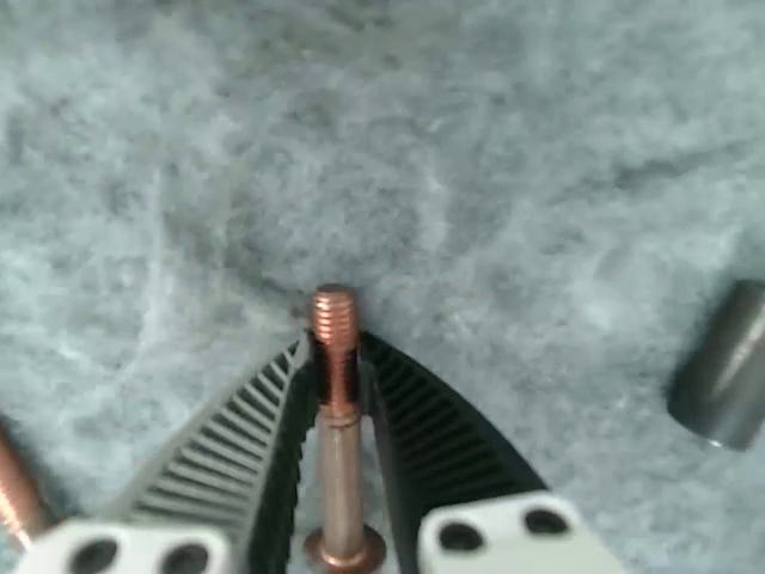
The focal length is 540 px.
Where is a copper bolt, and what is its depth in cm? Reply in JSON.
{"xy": [332, 408], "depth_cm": 11.5}
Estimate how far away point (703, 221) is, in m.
0.117
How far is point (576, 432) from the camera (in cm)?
13.1
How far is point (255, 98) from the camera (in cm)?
10.2
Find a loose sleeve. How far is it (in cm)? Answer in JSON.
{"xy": [723, 380], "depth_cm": 11.5}
